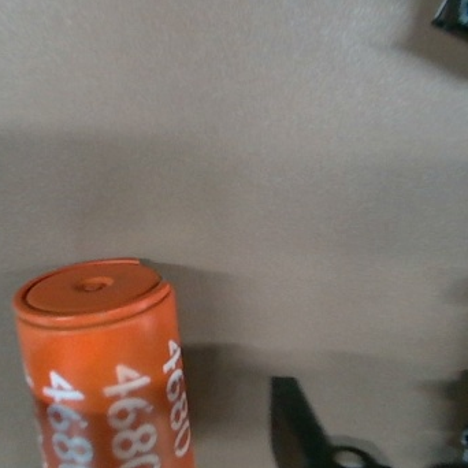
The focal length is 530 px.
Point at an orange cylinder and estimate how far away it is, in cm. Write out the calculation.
Location: (96, 322)
Edges: (35, 402), (183, 384)
Apparent size = √((183 - 35)² + (402 - 384)²) = 149 px
Actual size ≈ 4.0 cm
Depth = focal length · actual size / apparent size = 530 · 4.0 / 149 = 14.2 cm
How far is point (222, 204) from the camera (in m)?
0.165
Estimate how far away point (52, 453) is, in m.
0.141
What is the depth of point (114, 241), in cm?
17.0
